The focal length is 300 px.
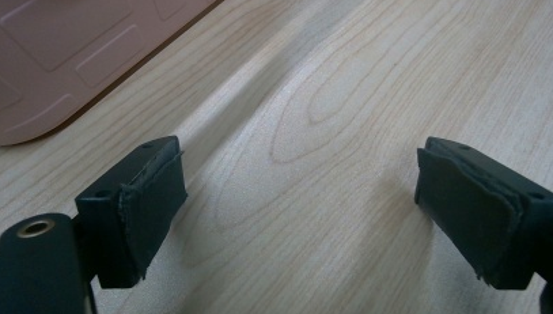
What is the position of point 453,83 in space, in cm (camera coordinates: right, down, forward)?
(7.4, -3.1, 12.2)

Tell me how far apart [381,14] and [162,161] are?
4.77 inches

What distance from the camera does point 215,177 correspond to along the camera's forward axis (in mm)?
105

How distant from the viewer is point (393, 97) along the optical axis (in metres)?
0.119

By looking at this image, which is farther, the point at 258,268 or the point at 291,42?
the point at 291,42

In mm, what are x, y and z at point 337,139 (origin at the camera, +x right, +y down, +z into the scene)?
(23, -7, 111)

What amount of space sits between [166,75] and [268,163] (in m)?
0.059

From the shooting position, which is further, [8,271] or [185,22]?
[185,22]

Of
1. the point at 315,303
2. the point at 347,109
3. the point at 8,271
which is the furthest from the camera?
the point at 347,109

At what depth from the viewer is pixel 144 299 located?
3.51 inches

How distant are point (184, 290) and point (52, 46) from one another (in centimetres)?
8.6

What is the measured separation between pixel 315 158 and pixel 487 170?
0.053 metres

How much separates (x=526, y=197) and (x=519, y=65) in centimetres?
10.0

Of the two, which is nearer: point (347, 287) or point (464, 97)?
point (347, 287)

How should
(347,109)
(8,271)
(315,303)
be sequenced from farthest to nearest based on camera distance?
(347,109) > (315,303) > (8,271)

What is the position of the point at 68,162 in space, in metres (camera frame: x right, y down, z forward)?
(-0.076, 0.002, 0.108)

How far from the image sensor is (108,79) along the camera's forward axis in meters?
0.114

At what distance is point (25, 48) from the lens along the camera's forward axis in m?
0.086

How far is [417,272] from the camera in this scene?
9.2 centimetres

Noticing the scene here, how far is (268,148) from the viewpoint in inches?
4.32

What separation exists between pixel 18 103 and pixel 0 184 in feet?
0.104

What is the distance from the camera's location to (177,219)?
99 mm

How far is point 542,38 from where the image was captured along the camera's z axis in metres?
0.133
